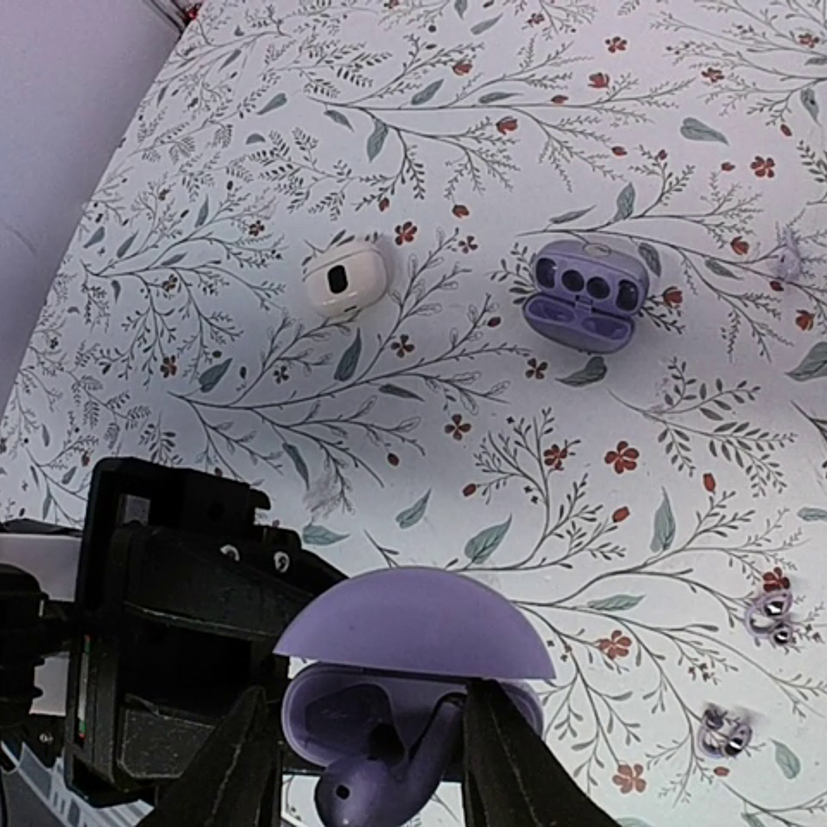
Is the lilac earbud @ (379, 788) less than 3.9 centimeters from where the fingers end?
yes
